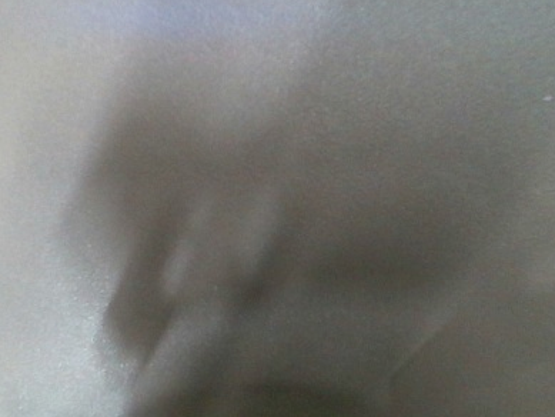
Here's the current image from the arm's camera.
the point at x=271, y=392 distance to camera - 158 millimetres
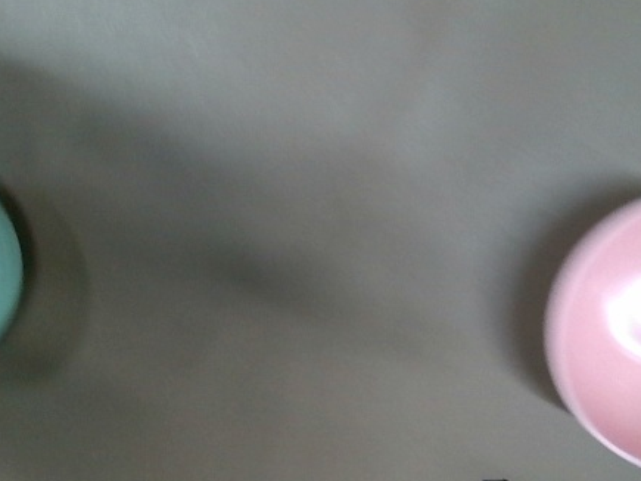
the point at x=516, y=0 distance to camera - 303 millimetres
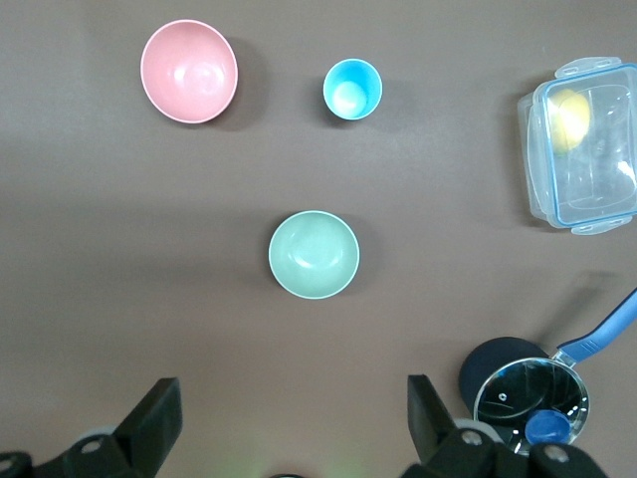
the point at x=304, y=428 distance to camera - 691 millimetres
